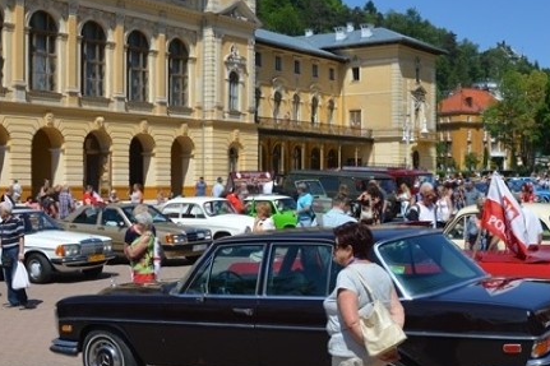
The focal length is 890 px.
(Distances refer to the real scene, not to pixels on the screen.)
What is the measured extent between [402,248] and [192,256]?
47.8 feet

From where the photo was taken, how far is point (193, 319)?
7953 mm

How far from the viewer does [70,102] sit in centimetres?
4685

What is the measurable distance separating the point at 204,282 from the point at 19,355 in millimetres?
4016

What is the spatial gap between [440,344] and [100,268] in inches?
532

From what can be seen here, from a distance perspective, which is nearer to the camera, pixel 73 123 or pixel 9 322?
pixel 9 322

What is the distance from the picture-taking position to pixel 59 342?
8987mm

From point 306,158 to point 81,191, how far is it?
1130 inches

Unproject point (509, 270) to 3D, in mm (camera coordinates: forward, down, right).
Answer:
(10103, 1025, 2734)

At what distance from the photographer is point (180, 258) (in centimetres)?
2126

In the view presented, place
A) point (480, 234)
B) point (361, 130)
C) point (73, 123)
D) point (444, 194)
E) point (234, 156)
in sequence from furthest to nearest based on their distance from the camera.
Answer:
1. point (361, 130)
2. point (234, 156)
3. point (73, 123)
4. point (444, 194)
5. point (480, 234)

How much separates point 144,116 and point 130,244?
3811 cm

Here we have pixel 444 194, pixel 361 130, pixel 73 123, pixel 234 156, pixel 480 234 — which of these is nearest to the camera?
pixel 480 234

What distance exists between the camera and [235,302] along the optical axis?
7709 mm

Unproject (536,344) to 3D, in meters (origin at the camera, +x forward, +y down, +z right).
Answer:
(6.35, 1.19, 1.93)

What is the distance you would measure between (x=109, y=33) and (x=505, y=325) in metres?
44.6

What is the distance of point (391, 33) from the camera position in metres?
76.2

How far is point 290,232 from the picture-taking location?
25.6 ft

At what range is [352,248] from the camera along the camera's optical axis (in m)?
5.91

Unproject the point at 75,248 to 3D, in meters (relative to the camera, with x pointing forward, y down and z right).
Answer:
(18.61, 1.34, -4.05)

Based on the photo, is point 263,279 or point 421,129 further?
point 421,129

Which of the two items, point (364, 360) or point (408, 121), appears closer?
point (364, 360)

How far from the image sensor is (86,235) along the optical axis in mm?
19593
